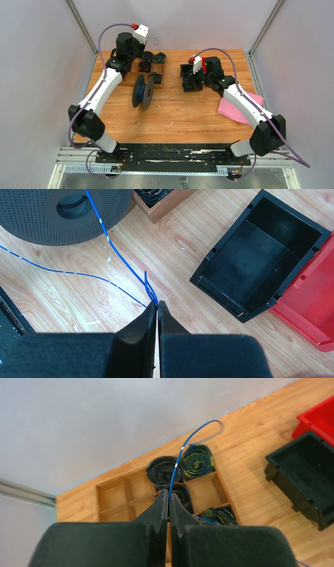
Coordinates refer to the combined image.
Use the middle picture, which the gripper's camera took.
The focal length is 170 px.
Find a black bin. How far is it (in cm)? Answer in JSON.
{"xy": [256, 268], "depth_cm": 32.5}
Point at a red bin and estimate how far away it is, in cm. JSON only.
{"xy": [311, 307], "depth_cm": 30.7}
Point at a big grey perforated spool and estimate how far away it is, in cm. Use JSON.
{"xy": [59, 212], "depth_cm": 26.9}
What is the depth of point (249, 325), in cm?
31.8
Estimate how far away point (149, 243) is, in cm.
35.7
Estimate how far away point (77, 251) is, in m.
0.374
